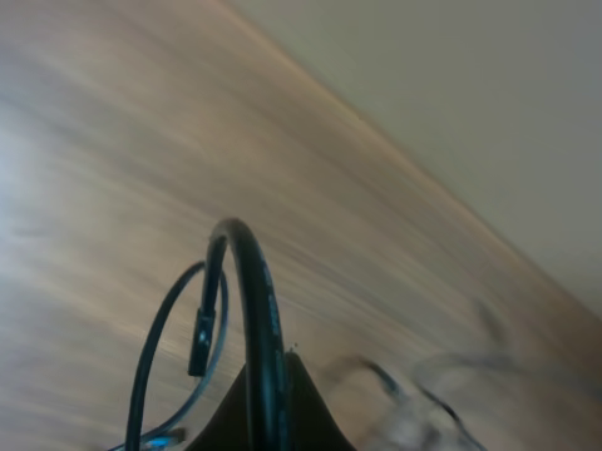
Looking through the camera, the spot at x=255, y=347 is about 7.8 centimeters away.
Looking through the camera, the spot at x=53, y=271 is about 32.2 centimeters away.
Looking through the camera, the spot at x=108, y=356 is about 33.2 centimeters away.
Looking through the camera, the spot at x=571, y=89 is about 43.8 centimeters away.
